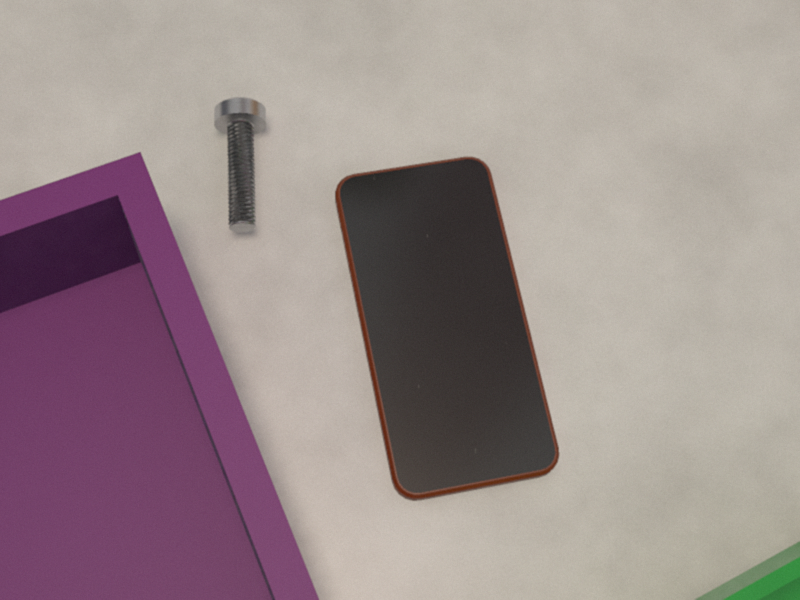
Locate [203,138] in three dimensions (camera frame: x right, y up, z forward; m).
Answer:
(-0.088, 0.072, 0.562)

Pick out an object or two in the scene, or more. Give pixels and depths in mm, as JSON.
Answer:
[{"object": "phone", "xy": [444, 329], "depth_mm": 533}]

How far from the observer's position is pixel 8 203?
0.466 metres

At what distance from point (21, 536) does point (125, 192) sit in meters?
0.144

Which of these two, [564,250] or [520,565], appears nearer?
[520,565]

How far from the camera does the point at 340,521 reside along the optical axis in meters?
0.512

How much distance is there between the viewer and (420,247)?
0.544m

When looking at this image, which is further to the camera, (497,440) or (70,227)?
(497,440)

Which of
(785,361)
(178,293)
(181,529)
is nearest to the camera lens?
(178,293)

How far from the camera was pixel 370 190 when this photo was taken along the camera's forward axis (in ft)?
1.808

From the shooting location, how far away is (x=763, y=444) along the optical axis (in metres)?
0.536

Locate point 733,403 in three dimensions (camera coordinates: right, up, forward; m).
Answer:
(0.143, -0.044, 0.540)

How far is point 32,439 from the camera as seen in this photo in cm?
51.0

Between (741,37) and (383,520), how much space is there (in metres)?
0.287

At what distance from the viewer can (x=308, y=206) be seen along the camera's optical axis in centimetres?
55.5

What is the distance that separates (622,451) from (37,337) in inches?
9.82

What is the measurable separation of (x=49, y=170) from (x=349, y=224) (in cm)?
13.4

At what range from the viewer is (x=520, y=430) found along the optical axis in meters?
0.521
